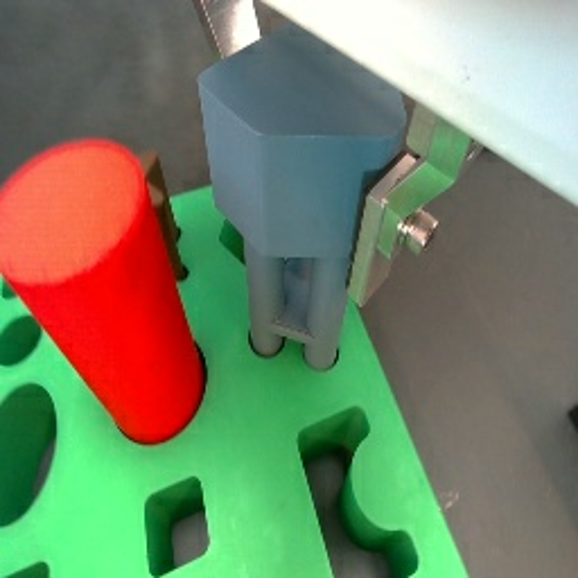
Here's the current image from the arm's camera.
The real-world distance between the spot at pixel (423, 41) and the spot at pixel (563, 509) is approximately 24.2 centimetres.
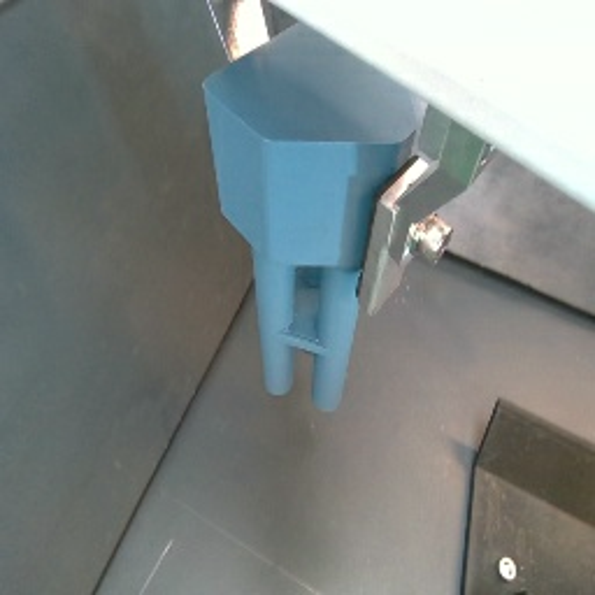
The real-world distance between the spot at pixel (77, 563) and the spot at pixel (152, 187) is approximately 18.7 centimetres.
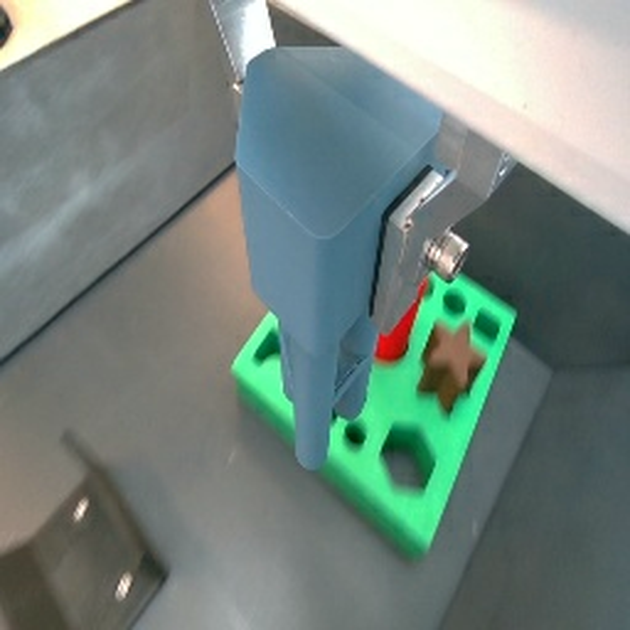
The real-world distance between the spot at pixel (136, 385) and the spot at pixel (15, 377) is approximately 14.4 centimetres.
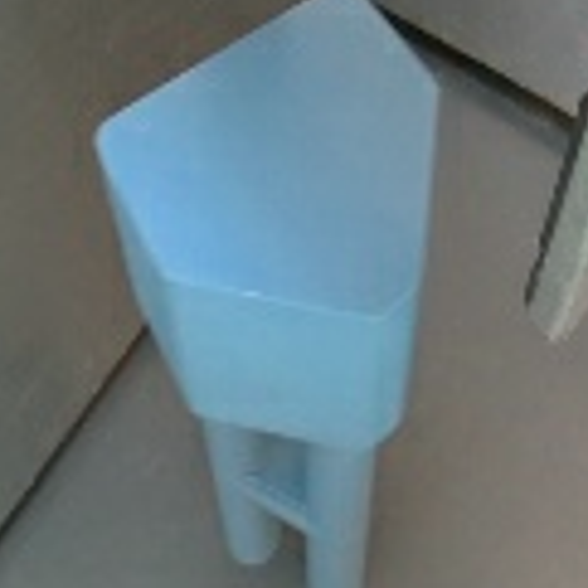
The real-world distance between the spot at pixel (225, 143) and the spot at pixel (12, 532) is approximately 17.5 centimetres.
